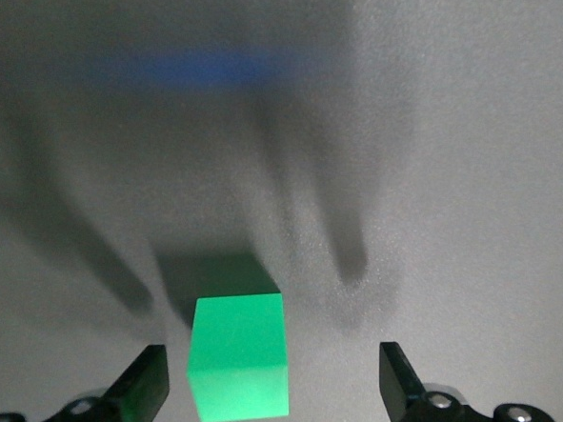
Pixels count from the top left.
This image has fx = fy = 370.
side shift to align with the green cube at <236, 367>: Left by 0.4 inches
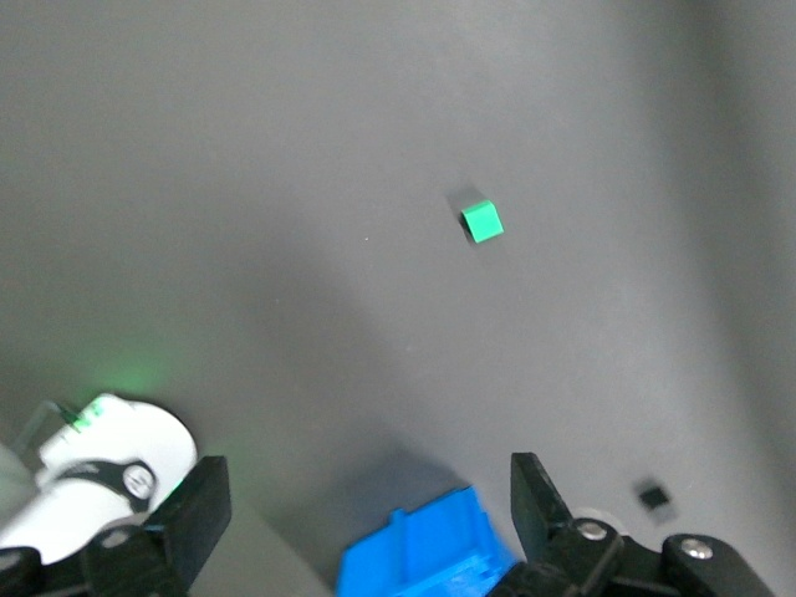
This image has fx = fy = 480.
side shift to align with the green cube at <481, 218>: Right by 4.0 inches
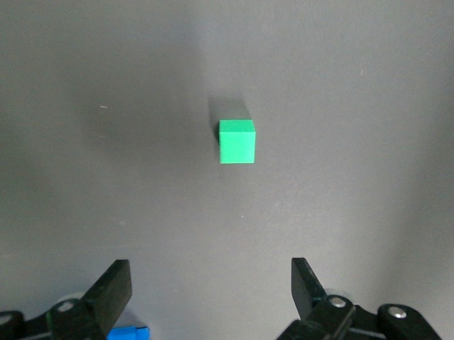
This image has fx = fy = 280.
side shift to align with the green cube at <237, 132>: Right by 0.7 inches
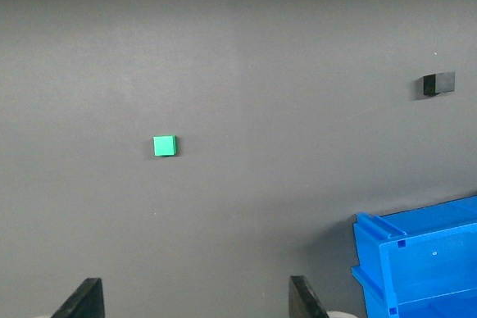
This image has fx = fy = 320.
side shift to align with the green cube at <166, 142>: Left by 3.3 inches
